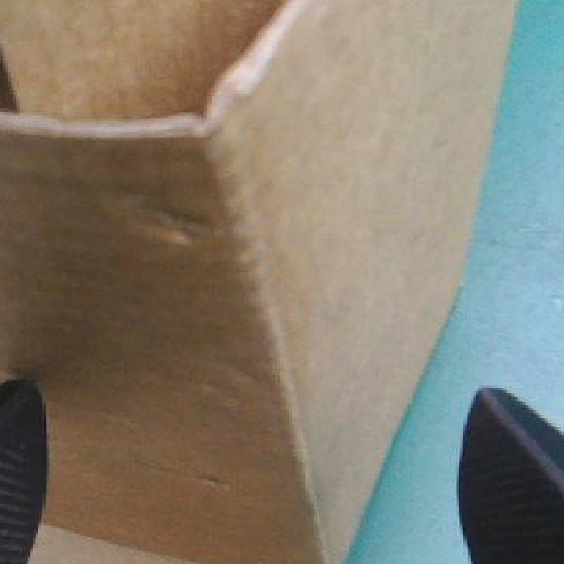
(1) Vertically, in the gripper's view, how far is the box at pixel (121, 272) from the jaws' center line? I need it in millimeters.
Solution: up by 39 millimeters
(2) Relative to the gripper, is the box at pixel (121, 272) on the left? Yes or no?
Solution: yes
